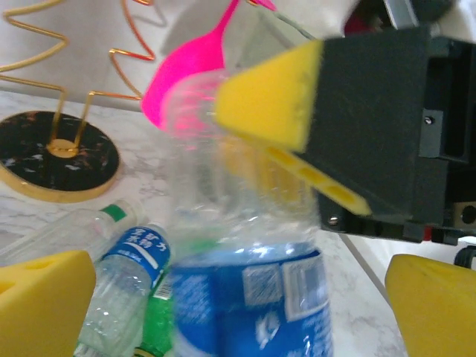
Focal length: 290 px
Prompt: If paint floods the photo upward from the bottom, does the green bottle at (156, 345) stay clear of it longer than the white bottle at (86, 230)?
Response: no

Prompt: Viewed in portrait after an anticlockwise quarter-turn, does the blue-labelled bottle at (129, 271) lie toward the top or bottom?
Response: bottom

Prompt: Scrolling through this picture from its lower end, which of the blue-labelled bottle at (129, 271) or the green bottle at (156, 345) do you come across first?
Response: the green bottle

